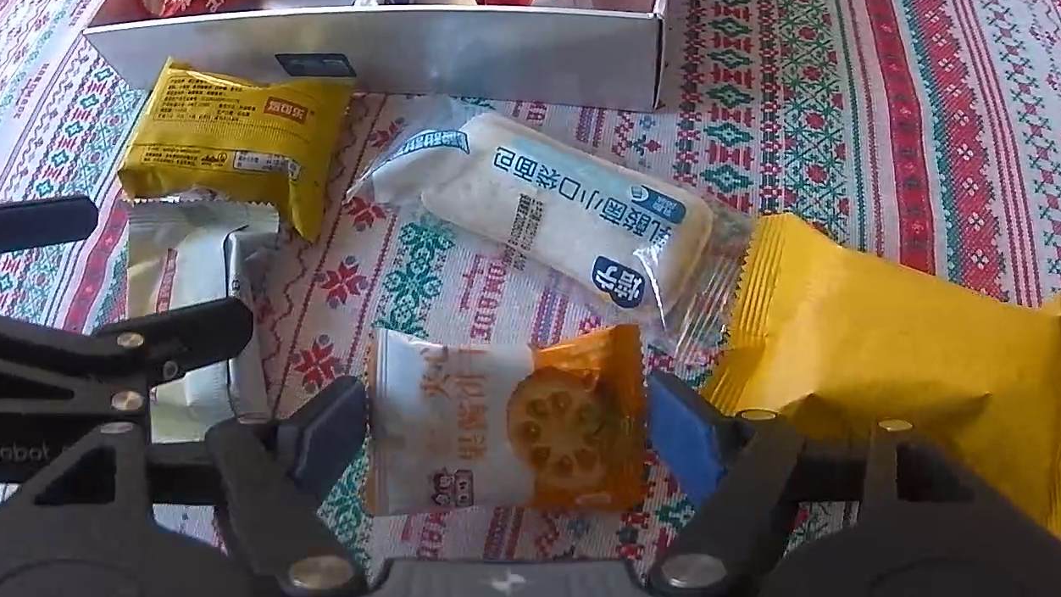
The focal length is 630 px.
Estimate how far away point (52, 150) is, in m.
0.272
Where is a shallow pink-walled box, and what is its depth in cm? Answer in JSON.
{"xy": [425, 52], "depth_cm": 20.9}
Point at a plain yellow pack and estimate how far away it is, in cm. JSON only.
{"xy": [901, 353], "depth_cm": 12.3}
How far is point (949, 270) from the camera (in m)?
0.171
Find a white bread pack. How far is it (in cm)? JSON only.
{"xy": [554, 217], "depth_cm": 18.1}
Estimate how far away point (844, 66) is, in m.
0.211
